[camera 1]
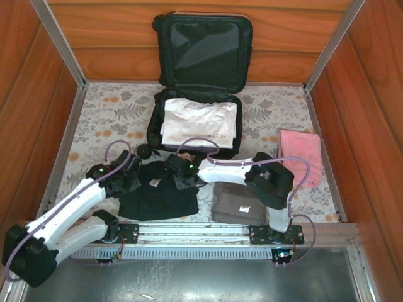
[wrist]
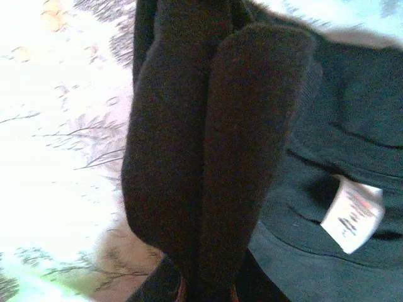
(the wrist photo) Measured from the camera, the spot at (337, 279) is 0.170 m away.
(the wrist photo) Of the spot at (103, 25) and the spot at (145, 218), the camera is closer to the spot at (145, 218).
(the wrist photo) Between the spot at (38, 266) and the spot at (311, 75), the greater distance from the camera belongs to the spot at (38, 266).
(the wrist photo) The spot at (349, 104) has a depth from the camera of 0.139 m.
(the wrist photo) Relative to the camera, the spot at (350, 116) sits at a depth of 0.141 m.
